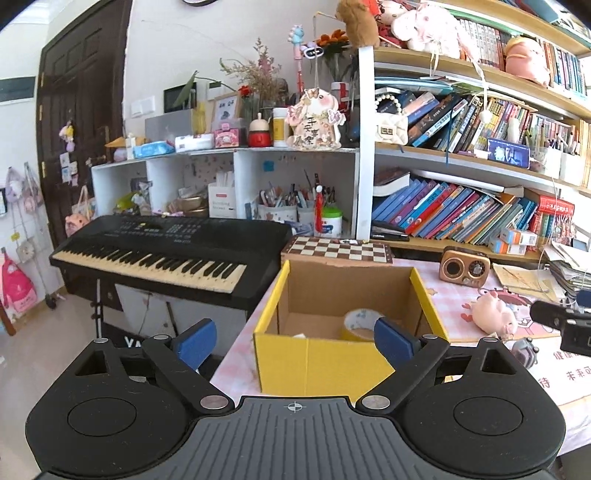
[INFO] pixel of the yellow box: <325, 360>
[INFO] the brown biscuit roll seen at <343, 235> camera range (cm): not visible
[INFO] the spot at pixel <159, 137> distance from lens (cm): 105.4
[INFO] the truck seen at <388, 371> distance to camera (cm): not in view
